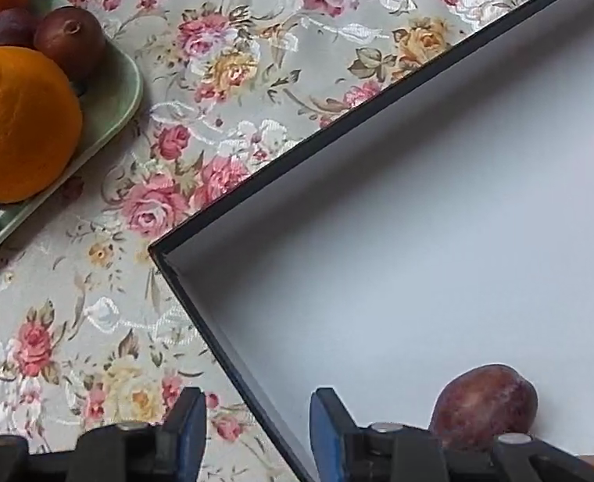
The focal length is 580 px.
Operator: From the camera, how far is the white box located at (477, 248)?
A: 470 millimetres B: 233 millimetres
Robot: B: 233 millimetres
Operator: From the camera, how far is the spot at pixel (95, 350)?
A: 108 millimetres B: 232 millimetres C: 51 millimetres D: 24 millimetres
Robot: B: 232 millimetres
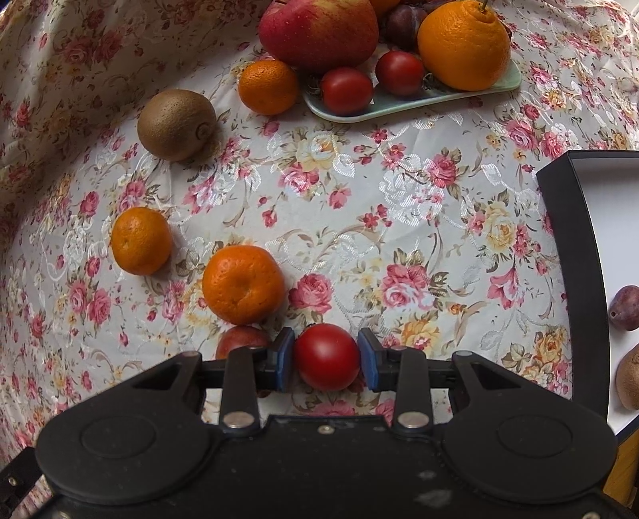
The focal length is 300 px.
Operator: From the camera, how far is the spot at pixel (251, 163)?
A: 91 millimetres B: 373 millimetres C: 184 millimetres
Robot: C: 184 millimetres
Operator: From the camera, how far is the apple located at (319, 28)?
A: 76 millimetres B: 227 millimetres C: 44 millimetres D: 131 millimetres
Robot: D: 131 millimetres
